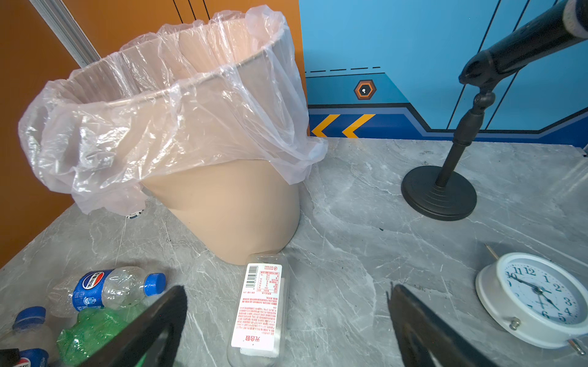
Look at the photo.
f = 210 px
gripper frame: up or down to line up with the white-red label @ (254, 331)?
In the tool frame, the vertical direction toward the white-red label @ (254, 331) is down.
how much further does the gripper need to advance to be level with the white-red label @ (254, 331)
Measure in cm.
To be level with the white-red label @ (254, 331), the gripper must still advance 8.1 cm.
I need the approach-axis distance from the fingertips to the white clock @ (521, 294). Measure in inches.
Along the gripper's pointing direction, the white clock @ (521, 294) lies ahead of the fingertips by 3.5 in.
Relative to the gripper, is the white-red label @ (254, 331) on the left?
yes
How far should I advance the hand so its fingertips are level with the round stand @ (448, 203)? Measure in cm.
To be level with the round stand @ (448, 203), the gripper must still advance 22.8 cm.
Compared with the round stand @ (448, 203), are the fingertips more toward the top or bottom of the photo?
The fingertips are closer to the bottom edge than the round stand @ (448, 203).
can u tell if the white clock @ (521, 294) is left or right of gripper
With the gripper as reference, the white clock @ (521, 294) sits to the right.
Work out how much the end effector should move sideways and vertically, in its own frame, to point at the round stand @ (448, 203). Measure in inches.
Aligning the claw with the round stand @ (448, 203) in the end effector's frame takes 10.9 in right and 4.2 in down.
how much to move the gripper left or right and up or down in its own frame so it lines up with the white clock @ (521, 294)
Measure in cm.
The in-plane displacement from the gripper axis to the white clock @ (521, 294) amounts to 26.9 cm right and 13.0 cm down.
